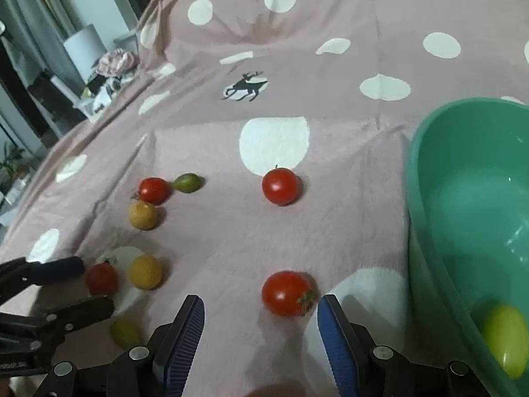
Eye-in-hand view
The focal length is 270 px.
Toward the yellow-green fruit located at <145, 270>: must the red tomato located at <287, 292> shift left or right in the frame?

left

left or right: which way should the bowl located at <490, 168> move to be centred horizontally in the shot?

left

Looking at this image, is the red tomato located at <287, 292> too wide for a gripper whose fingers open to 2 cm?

yes

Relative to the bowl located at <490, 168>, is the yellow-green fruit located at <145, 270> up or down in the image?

down

